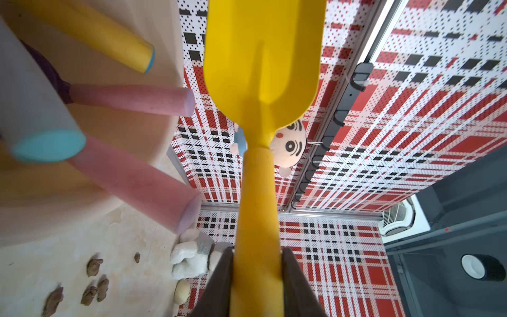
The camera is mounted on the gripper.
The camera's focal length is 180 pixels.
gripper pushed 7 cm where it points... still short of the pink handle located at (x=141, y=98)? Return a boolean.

true

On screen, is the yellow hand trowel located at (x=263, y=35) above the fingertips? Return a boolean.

True.

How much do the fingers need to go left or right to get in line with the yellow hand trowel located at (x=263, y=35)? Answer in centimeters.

0.5 cm to the right or so.

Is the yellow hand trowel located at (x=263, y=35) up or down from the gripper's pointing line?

You'd move up.

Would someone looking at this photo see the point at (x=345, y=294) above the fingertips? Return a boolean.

False.

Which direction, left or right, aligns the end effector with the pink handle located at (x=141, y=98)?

I'd say left.

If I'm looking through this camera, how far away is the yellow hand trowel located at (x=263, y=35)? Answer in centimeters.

Roughly 14.0 cm from the viewpoint.

